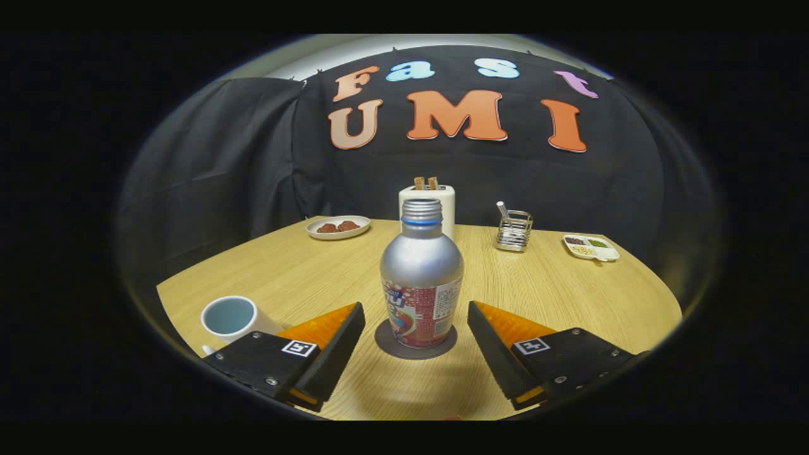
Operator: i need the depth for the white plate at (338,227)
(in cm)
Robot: 65.4 centimeters.
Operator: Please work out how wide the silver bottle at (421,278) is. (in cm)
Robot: 6.7 centimeters.
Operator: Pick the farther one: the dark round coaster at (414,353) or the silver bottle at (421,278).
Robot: The dark round coaster.
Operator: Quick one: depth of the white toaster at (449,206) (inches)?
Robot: 17.7 inches.
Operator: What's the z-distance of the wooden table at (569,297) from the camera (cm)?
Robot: 24.3 centimeters.
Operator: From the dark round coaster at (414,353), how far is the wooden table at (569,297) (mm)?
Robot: 271 millimeters.
